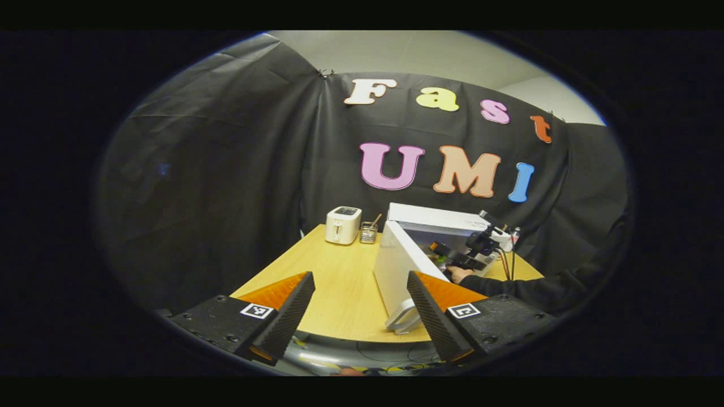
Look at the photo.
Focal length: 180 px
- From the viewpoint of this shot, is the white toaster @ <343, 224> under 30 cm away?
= No
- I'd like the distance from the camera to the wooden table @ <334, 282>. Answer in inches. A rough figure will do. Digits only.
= 21
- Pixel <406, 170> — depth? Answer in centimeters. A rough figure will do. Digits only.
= 86
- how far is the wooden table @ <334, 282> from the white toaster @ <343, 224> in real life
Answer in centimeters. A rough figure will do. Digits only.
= 29
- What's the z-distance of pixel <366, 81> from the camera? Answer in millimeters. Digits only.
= 741
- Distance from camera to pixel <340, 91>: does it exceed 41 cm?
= Yes
